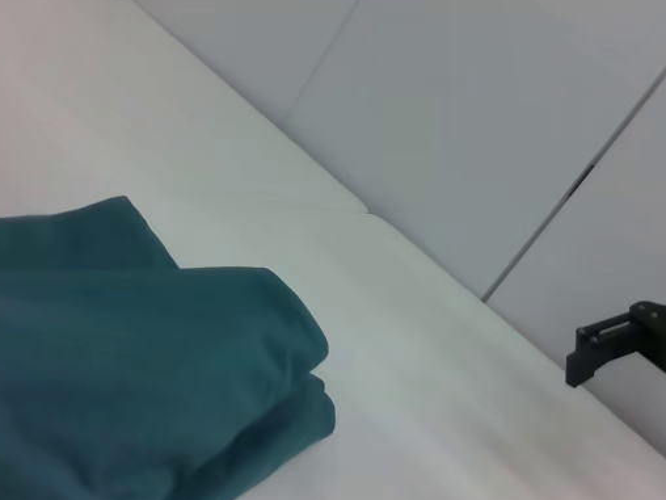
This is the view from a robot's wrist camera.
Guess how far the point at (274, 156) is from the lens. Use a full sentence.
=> Measured from the camera, the point at (274, 156) is 976 mm away.
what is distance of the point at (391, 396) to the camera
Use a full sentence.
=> Looking through the camera, the point at (391, 396) is about 593 mm away.
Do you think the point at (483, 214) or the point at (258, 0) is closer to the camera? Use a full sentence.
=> In this photo, of the point at (483, 214) and the point at (258, 0), the one closer to the camera is the point at (483, 214).
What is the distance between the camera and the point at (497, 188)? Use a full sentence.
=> The depth of the point at (497, 188) is 958 mm.
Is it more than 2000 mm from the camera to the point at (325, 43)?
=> No
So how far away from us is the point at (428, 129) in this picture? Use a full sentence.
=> In this image, the depth of the point at (428, 129) is roughly 1004 mm.
